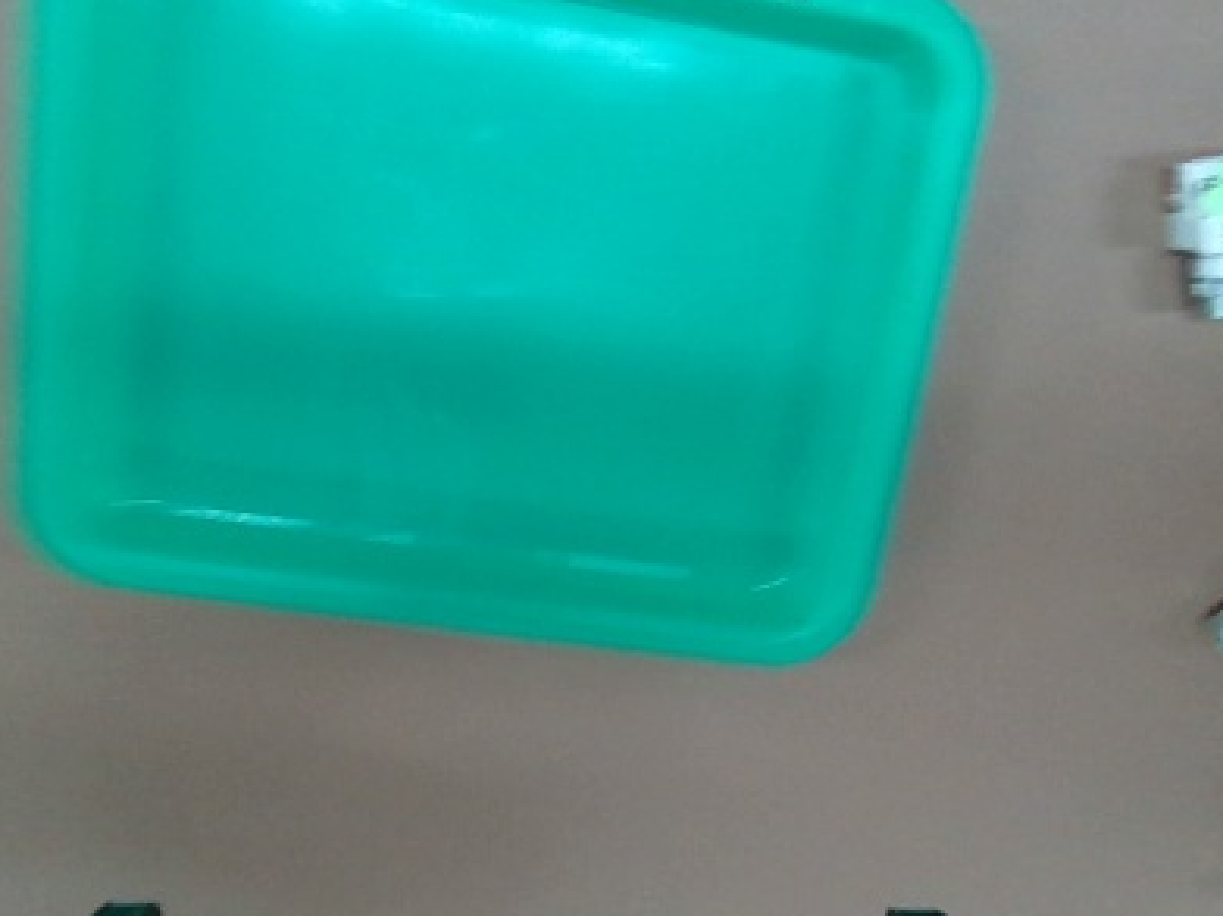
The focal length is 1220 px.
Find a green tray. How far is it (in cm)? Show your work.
Pixel: (486, 257)
Edge pixels: (29, 197), (927, 347)
Size in pixels = √((927 − 29)² + (347 − 197)²) = 910 px
Real size ≈ 33.5 cm
Depth = focal length × real size ÷ size in pixels = 1220 × 33.5 ÷ 910 = 44.9 cm
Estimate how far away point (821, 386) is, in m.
0.50
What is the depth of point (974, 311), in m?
0.49
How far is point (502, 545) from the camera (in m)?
0.51
